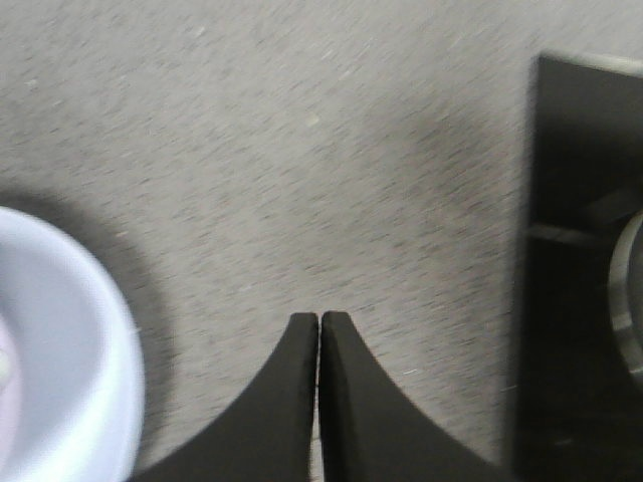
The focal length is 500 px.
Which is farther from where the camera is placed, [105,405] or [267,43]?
[267,43]

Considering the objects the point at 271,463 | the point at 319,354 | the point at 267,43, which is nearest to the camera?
the point at 271,463

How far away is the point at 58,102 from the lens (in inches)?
13.05

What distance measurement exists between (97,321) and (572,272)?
0.936ft

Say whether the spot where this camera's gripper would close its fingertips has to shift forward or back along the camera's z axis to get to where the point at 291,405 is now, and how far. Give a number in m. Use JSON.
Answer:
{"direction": "back", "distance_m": 0.043}

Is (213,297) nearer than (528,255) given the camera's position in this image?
Yes

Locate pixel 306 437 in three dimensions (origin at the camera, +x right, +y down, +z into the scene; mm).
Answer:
(-2, 30, 70)

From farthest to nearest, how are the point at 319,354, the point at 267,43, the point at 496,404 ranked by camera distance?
the point at 267,43 → the point at 496,404 → the point at 319,354

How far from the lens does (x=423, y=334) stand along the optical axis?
30.2cm

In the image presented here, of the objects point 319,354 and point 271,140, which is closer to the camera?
point 319,354

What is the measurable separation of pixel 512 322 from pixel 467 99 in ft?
0.519

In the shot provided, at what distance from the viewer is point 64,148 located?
12.65 inches

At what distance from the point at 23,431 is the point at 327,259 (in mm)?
188

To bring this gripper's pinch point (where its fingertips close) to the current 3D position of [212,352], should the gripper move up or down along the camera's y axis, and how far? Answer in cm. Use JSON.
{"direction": "down", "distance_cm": 4.4}

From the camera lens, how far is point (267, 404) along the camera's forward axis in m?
0.077

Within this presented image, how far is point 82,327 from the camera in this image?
0.277m

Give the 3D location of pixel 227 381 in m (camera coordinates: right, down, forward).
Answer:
(-0.054, 0.089, 0.285)

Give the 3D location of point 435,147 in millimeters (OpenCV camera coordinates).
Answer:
(78, -54, 343)

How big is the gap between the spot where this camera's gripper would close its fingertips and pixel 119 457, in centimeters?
18.6

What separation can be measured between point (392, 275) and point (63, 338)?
7.59 inches

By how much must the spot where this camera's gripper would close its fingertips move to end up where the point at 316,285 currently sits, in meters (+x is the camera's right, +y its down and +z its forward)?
(-0.003, 0.007, 0.186)

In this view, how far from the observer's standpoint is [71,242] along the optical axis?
0.907 ft

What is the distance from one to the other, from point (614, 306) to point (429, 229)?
0.400 feet

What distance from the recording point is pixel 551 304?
0.310 m

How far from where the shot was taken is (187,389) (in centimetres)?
28.1

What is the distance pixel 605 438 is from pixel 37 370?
0.320m

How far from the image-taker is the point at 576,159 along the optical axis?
34.4 centimetres
